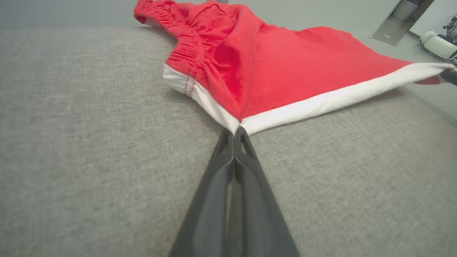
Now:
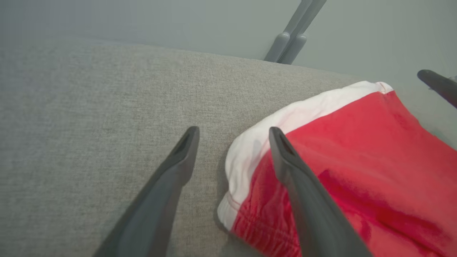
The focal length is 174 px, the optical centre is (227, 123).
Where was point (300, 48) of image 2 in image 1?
hidden
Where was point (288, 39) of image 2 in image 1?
hidden
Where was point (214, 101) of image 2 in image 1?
[83, 40]
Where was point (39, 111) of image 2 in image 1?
out of view
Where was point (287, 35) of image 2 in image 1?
hidden
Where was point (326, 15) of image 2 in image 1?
out of view
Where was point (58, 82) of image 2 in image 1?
out of view
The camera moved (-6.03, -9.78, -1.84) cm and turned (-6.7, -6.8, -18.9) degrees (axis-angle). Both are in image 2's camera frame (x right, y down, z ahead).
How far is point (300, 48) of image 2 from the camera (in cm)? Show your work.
In image 1: hidden, so can't triangulate
Depth ≈ 53.9 cm
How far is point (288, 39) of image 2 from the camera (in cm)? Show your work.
In image 1: hidden, so can't triangulate
Depth ≈ 49.8 cm
